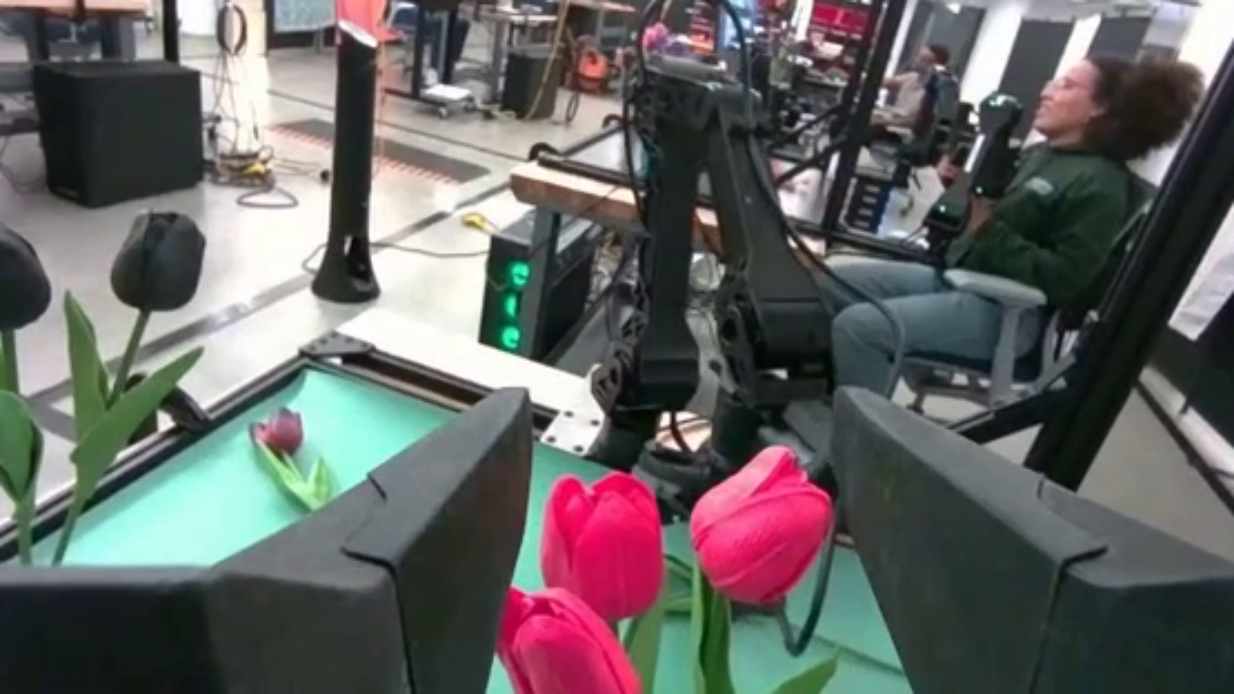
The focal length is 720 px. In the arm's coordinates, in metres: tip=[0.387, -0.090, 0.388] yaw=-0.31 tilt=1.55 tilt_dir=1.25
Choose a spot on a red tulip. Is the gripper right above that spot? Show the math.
Red tulip: at (559, 648)
Where the gripper would land: below the picture
Offset right in the picture ≈ -0.010 m
Offset up in the picture ≈ 0.023 m
Picture right, in the arm's axes = (cos(yaw), sin(yaw)) = (cos(-0.31), sin(-0.31)) = (0.952, -0.305)
Picture up, in the arm's axes = (-sin(yaw), cos(yaw)) = (0.305, 0.952)
Move = offset right · picture right + offset up · picture up = -0.010 · (0.952, -0.305) + 0.023 · (0.305, 0.952) = (-0.003, 0.025) m
Target = tip + move = (0.387, -0.090) + (-0.003, 0.025) = (0.384, -0.065) m
Distance to move = √((-0.003)² + 0.025²) = 0.025 m
Lined up (within 0.02 m)? 0.025 ≥ 0.02, so no
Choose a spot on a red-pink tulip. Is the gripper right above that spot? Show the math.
Red-pink tulip: at (761, 517)
Where the gripper would land: below the picture
Offset right in the picture ≈ 0.042 m
Offset up in the picture ≈ 0.071 m
Picture right, in the arm's axes = (cos(yaw), sin(yaw)) = (cos(-0.31), sin(-0.31)) = (0.952, -0.305)
Picture up, in the arm's axes = (-sin(yaw), cos(yaw)) = (0.305, 0.952)
Move = offset right · picture right + offset up · picture up = 0.042 · (0.952, -0.305) + 0.071 · (0.305, 0.952) = (0.062, 0.055) m
Target = tip + move = (0.387, -0.090) + (0.062, 0.055) = (0.449, -0.035) m
Distance to move = √(0.062² + 0.055²) = 0.083 m
Lined up (within 0.02 m)? 0.083 ≥ 0.02, so no
